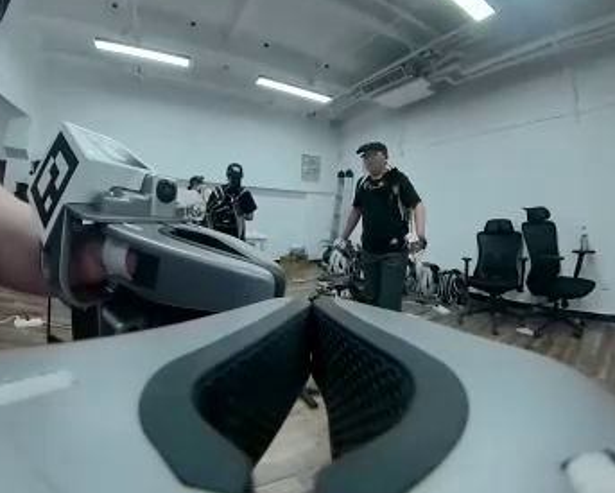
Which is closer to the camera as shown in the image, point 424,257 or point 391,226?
point 391,226

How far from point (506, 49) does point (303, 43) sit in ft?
8.81

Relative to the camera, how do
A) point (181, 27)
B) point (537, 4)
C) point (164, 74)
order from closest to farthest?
point (537, 4) < point (181, 27) < point (164, 74)

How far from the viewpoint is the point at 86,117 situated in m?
3.28

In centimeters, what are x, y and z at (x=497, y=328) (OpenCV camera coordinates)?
(178.0, 88.1, 234.2)

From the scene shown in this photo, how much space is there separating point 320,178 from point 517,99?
3.86 meters

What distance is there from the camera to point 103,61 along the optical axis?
2.97 m

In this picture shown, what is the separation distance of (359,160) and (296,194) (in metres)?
1.43

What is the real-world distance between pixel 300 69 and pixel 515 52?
3.01 meters

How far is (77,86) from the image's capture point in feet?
10.04

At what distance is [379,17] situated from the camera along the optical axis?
2341 millimetres

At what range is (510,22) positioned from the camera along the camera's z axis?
1.89 metres

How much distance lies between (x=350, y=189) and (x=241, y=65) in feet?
10.21

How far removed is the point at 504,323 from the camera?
2424 millimetres

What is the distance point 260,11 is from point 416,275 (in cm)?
410.8

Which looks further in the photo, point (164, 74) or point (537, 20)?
point (164, 74)

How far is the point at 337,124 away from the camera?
5462 millimetres

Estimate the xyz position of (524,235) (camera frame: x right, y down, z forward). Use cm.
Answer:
(209.9, 1.1, 225.2)

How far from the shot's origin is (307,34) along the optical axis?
288.7cm

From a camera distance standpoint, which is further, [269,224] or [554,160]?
[269,224]

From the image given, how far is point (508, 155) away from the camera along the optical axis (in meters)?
2.67

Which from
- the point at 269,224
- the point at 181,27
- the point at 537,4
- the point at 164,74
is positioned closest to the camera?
the point at 537,4

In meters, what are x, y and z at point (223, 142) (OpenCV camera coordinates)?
(-1.515, -1.776, 4.413)
